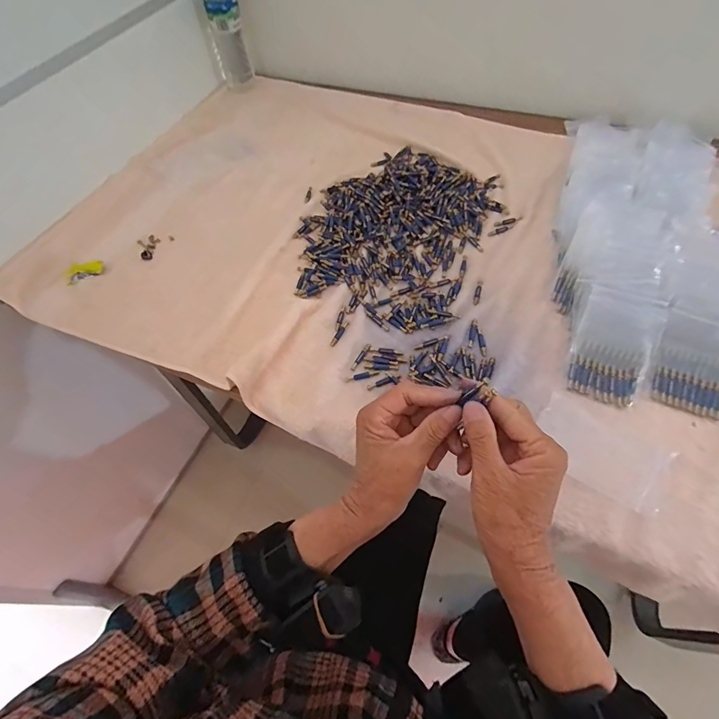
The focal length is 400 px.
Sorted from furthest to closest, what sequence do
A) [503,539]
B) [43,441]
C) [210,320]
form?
[43,441], [210,320], [503,539]

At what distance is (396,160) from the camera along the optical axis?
68.0 cm

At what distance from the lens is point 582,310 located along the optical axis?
1.495 ft

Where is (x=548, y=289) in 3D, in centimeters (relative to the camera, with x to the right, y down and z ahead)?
(24.0, -8.8, 51.3)

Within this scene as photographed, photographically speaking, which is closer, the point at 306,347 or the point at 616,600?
the point at 306,347

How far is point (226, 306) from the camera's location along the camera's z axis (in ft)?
1.739

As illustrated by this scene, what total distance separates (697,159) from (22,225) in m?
1.046

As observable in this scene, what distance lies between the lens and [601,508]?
370mm

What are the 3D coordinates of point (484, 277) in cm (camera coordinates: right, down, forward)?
(16.5, -10.8, 53.3)

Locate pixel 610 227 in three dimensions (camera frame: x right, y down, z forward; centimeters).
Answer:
(28.6, -15.0, 46.1)

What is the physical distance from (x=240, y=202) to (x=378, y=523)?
21.51 inches

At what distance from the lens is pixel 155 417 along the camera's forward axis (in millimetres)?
1040

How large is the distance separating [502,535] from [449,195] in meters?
0.504

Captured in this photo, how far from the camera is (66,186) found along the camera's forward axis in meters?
0.713

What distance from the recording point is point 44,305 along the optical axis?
1.816ft

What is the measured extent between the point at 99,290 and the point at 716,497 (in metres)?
0.764

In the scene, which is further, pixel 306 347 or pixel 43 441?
pixel 43 441

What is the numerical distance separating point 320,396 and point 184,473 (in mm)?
933

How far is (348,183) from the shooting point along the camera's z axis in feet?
2.130

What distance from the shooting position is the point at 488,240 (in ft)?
1.870

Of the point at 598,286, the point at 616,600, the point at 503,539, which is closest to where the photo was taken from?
the point at 503,539

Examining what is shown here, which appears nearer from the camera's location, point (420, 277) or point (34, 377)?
point (420, 277)

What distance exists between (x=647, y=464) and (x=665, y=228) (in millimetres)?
279
